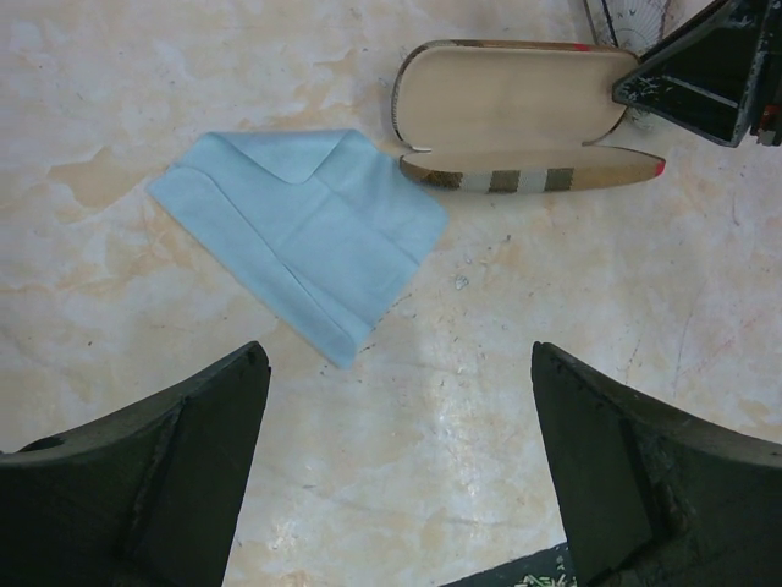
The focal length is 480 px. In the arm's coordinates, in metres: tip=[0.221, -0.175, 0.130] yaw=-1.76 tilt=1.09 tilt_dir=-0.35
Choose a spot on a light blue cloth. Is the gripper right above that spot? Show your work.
Light blue cloth: at (313, 217)
Going straight down, the gripper lands at: (341, 369)
Error right in the picture ~ -0.018 m
Error up in the picture ~ 0.083 m
Picture right, in the arm's axes = (cos(yaw), sin(yaw)) = (cos(-1.76), sin(-1.76)) = (-0.188, -0.982)
Picture up, in the arm's axes = (-sin(yaw), cos(yaw)) = (0.982, -0.188)
Move = error right * picture right + error up * picture up = -0.018 * (-0.188, -0.982) + 0.083 * (0.982, -0.188) = (0.085, 0.002) m
Goal = tip + move = (0.221, -0.175) + (0.085, 0.002) = (0.306, -0.173) m
Length of the move = sqrt(0.085**2 + 0.002**2) = 0.085 m
Lined up (within 0.02 m)? 0.085 >= 0.02, so no
